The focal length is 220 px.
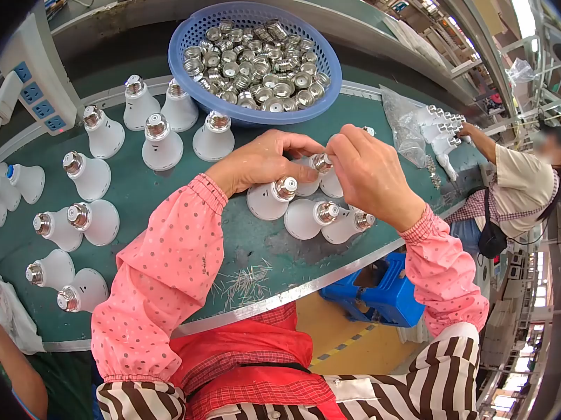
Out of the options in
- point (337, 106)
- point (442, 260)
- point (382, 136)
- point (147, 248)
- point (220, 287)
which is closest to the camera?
point (147, 248)

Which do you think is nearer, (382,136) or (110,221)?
(110,221)

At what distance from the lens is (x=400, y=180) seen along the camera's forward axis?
219mm

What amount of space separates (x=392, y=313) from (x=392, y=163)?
908mm

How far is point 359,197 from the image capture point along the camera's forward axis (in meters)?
0.237

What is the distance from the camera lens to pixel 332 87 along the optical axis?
0.301 metres

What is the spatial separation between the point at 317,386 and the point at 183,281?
0.703 ft

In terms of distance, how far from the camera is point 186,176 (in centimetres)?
29.6

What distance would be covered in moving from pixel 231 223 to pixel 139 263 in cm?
15.1

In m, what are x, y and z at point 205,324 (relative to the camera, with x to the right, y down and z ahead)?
(-0.109, 0.163, 0.262)

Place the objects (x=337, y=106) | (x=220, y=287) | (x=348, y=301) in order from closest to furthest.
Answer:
(x=220, y=287) < (x=337, y=106) < (x=348, y=301)

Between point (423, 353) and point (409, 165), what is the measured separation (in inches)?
18.18

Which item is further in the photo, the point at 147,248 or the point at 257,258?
the point at 257,258

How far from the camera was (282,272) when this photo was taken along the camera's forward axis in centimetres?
32.3

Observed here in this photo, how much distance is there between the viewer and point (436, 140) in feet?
1.902

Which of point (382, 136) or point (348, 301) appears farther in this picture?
point (348, 301)

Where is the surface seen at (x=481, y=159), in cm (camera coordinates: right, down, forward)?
(122.9, -32.4, 85.6)

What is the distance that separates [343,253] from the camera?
370mm

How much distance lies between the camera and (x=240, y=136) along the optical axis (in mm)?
323

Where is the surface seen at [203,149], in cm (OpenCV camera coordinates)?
(-11.2, -8.7, 28.9)

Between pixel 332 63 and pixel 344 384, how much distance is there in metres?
0.504

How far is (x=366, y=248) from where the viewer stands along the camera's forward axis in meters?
0.391

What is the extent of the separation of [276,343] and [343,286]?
708mm
